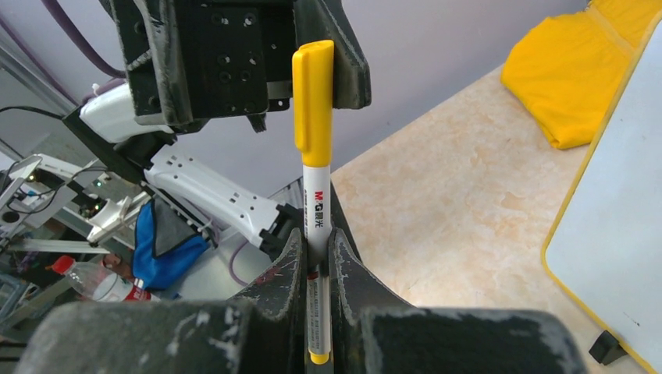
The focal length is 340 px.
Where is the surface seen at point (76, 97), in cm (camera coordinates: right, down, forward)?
(-47.3, -17.1, 62.0)

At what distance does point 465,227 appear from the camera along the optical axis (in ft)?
1.649

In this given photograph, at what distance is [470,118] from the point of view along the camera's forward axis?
0.659 meters

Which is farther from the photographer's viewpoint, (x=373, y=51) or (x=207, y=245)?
(x=207, y=245)

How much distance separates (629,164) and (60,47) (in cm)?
80.5

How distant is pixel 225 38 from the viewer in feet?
0.521

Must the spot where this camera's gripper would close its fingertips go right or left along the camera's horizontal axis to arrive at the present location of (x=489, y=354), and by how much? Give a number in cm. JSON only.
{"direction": "right", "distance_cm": 1.9}

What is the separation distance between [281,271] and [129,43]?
0.399 feet

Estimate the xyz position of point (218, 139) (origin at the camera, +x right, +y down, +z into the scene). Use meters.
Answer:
(-0.251, -0.110, 0.749)

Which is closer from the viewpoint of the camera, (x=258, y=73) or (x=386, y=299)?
(x=386, y=299)

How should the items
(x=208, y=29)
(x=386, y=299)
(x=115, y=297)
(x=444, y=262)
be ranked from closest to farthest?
(x=386, y=299), (x=208, y=29), (x=444, y=262), (x=115, y=297)

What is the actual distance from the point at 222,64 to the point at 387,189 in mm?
516

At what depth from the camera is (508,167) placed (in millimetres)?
532

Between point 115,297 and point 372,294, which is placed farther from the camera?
point 115,297

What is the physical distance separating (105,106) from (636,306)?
577 mm

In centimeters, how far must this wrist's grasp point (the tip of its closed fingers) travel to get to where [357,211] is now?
50.9

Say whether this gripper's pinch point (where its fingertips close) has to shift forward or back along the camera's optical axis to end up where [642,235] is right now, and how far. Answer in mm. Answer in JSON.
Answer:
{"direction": "forward", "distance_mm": 135}

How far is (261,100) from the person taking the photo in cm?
17.1

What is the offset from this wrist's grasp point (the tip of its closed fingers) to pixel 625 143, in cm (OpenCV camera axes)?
(26.1, -6.0, 14.3)

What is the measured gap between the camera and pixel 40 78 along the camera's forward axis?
23.09 inches

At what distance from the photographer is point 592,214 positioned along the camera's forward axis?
32.4cm

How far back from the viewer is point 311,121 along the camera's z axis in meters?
0.113

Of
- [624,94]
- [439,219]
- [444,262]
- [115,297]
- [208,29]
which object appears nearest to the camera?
[208,29]

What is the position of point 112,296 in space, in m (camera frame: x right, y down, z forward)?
(-0.453, 0.222, 0.692)

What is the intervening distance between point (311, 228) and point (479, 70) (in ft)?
2.608

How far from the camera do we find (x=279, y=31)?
17.5 centimetres

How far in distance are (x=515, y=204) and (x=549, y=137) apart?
0.424 ft
